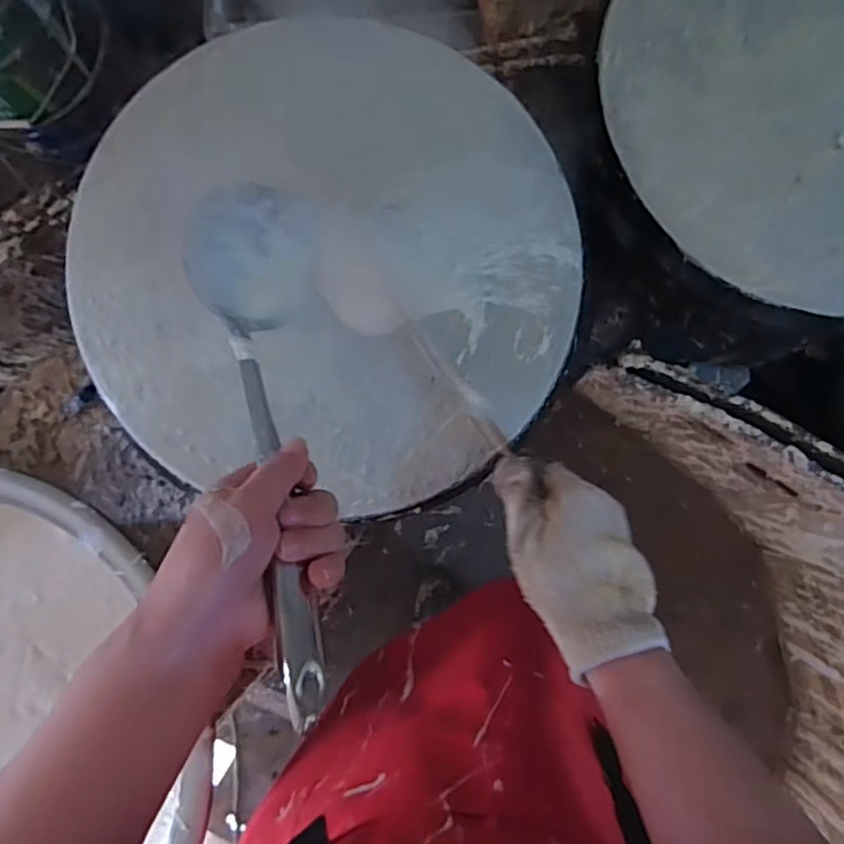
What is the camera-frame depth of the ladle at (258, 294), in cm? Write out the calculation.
Edges: (276, 189), (296, 732)
Physical span across the view ≈ 31.6 cm
Apparent span = √((296 − 276)² + (732 − 189)²) = 543 px
Focal length ≈ 660 px
Distance = focal length × physical span ÷ apparent span = 660 × 31.6 ÷ 543 = 38.4 cm
